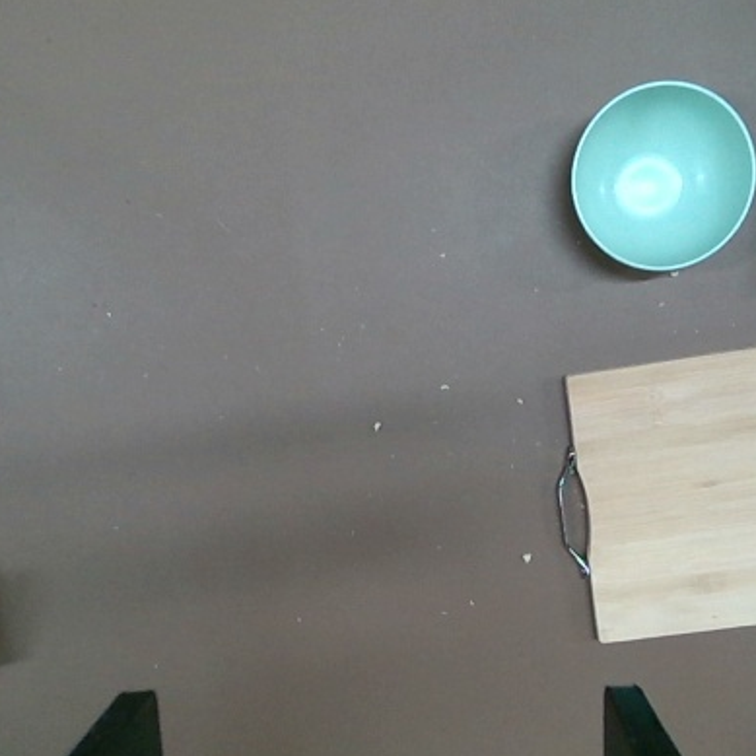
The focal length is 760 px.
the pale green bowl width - 13.3 cm
